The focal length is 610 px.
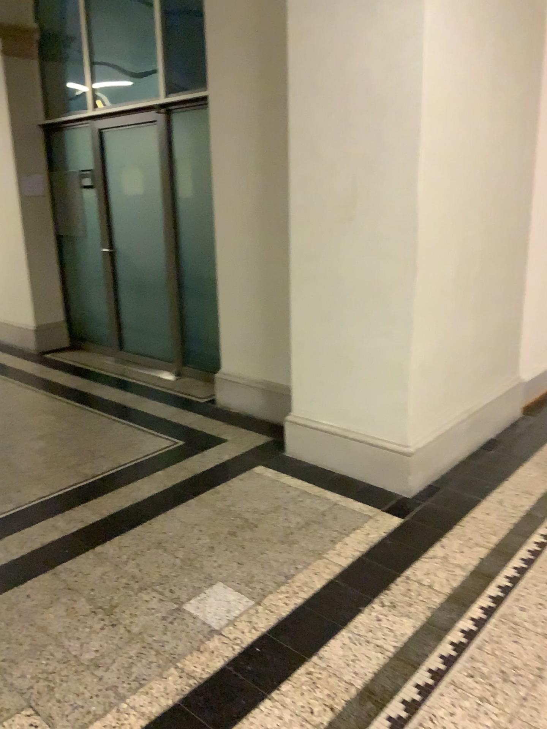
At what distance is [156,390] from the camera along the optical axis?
476 centimetres

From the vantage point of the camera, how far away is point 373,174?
113 inches

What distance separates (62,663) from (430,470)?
6.34 ft

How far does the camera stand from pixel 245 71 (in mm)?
3721

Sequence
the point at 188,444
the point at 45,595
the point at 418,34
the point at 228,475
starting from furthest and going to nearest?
the point at 188,444, the point at 228,475, the point at 418,34, the point at 45,595

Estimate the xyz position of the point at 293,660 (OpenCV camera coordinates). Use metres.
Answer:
(0.07, 1.00, 2.01)

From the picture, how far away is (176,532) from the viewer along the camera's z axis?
9.10ft

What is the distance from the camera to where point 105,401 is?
15.0 ft

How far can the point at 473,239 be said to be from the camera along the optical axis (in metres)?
3.15

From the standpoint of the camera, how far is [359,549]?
8.57 ft

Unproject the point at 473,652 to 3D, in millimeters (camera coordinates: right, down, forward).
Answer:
(669, 986, 2033)

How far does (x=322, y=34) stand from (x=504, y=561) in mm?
2516

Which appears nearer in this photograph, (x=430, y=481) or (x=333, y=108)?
(x=333, y=108)

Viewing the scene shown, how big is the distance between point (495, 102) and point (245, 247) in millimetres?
1696

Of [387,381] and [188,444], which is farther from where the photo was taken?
[188,444]

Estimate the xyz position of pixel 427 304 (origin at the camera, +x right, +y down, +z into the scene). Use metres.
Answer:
(0.73, -0.25, 2.89)

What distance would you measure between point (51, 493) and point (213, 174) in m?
2.31

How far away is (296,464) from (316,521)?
0.64 m

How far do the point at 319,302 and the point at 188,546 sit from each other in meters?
1.41

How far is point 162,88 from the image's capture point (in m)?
4.87

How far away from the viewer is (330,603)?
7.46 feet

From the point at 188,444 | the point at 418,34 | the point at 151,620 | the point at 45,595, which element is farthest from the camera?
the point at 188,444

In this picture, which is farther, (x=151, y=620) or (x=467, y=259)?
(x=467, y=259)
